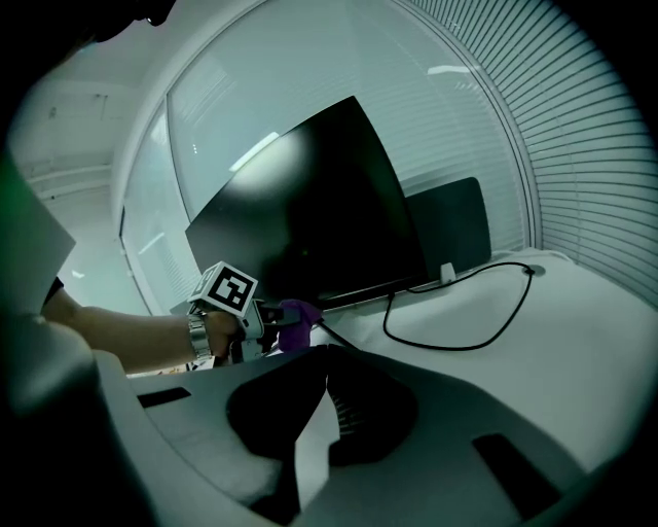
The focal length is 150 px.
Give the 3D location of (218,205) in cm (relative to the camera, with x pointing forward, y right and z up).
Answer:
(34.4, -29.0, 15.8)

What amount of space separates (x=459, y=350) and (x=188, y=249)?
1094mm

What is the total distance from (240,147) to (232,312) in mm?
603

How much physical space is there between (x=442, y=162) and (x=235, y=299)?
56.8 centimetres

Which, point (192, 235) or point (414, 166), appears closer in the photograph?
point (414, 166)

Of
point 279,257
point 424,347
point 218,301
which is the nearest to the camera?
point 218,301

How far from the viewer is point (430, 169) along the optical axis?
34.2 centimetres

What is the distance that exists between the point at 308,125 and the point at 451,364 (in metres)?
0.488

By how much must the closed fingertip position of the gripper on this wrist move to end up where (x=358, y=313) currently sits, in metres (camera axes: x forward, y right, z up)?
(0.318, 0.090, -0.083)

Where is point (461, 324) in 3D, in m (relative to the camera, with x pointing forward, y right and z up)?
(0.238, 0.257, -0.115)

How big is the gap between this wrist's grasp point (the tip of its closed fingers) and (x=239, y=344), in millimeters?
160

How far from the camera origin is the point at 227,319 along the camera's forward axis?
188mm

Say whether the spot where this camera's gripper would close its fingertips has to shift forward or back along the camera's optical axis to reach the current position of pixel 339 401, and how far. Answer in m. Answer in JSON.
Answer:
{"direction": "back", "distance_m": 0.021}

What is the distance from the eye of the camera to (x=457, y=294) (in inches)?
12.26

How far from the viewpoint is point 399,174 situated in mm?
370

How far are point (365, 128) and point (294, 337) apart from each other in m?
0.403

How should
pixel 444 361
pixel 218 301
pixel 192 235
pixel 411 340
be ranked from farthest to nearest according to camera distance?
pixel 192 235
pixel 411 340
pixel 444 361
pixel 218 301

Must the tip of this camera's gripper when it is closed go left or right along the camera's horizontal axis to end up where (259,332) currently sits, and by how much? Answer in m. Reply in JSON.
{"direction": "left", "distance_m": 0.094}

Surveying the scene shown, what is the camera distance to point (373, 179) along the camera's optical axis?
238mm

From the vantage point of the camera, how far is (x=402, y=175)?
0.368m

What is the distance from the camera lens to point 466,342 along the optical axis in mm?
202

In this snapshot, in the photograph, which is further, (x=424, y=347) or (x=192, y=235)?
(x=192, y=235)

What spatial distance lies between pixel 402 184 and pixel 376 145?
199 millimetres

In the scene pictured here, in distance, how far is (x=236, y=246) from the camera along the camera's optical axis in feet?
1.175

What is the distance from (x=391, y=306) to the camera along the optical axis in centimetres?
39.5

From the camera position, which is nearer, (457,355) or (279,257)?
(457,355)

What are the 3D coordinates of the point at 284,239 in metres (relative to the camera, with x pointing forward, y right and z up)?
(0.315, -0.093, 0.054)
